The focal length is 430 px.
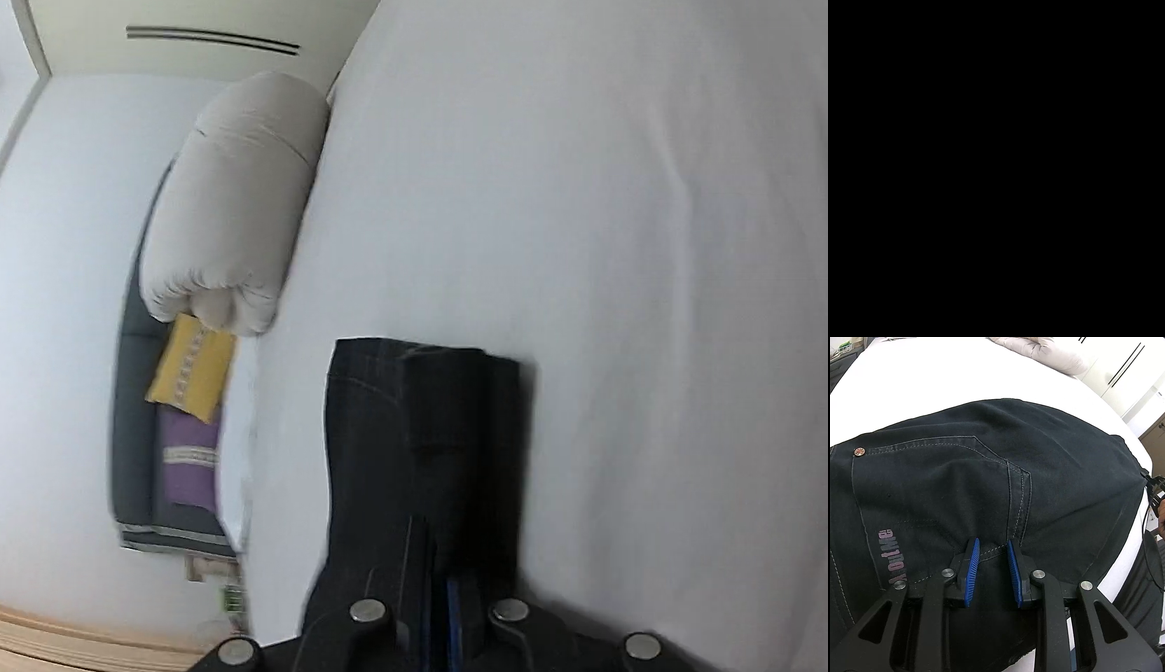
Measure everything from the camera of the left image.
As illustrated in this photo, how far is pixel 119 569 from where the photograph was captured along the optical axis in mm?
1621

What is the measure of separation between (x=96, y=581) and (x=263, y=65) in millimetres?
2938

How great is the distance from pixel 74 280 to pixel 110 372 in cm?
53.8

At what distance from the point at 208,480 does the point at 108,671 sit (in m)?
1.103

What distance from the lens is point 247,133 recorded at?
82.4cm

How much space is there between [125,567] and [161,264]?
1773 mm

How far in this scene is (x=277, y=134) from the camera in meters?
0.843

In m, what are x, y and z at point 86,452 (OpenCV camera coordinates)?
(-1.642, 0.483, 1.663)

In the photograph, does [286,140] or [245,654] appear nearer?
[245,654]

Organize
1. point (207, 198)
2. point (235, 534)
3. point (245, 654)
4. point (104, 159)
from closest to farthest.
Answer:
1. point (245, 654)
2. point (207, 198)
3. point (235, 534)
4. point (104, 159)

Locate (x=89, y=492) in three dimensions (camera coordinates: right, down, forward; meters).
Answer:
(-1.648, 0.683, 1.634)

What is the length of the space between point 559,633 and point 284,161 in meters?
0.947

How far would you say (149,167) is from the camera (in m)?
1.918

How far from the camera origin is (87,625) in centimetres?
140.2

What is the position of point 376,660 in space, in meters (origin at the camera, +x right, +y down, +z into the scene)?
(-0.008, 0.059, 0.063)

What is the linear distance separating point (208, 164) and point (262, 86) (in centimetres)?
23.8

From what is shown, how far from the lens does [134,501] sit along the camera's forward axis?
63.72 inches

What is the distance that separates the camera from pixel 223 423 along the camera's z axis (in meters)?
1.559

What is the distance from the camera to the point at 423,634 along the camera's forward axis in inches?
2.76

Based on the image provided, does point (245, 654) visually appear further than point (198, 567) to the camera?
No

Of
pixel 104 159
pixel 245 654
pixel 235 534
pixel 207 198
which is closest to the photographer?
pixel 245 654

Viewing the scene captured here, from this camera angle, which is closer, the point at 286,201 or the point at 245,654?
the point at 245,654

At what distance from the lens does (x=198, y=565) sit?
177.0 cm
